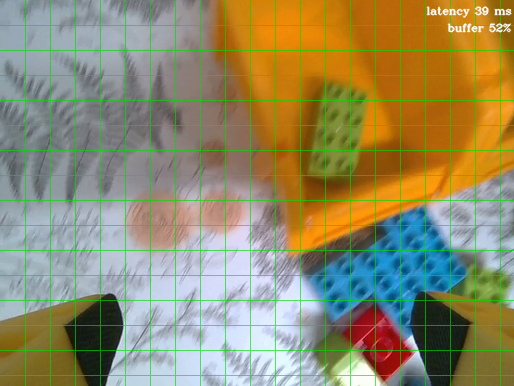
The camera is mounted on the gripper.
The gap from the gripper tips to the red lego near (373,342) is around 14 cm.
